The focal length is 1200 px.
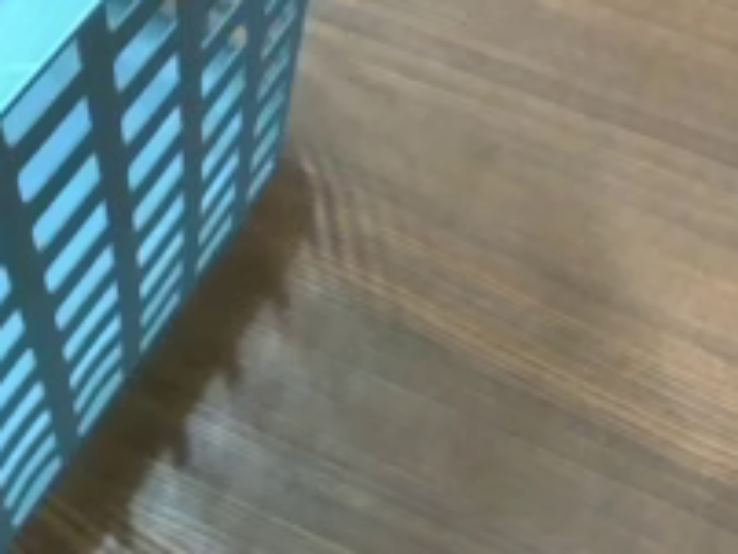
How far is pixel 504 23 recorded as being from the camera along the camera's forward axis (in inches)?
22.36

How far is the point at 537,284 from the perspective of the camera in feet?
1.630

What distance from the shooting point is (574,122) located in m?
0.539

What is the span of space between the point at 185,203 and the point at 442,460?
15.1cm

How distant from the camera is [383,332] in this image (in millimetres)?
483

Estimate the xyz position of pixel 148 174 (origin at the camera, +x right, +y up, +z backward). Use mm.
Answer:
(-61, 29, -325)

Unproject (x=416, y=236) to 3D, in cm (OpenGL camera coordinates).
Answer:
(2.0, 1.8, -50.6)

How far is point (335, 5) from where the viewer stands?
1.863ft

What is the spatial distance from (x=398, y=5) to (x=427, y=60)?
0.037 meters

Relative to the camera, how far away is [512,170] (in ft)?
1.721

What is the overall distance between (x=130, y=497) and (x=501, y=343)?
0.512 feet

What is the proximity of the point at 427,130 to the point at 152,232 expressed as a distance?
0.207 meters

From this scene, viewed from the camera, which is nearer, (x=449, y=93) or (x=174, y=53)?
(x=174, y=53)

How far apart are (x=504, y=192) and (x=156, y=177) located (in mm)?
221

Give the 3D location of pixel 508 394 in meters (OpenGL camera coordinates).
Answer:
(0.054, -0.045, -0.472)

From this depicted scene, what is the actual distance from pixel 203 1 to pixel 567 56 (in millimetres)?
295

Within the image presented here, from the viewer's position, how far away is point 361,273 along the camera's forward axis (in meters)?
0.496

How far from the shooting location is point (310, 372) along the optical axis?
18.61 inches

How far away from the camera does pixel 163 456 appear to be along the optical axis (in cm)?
45.3
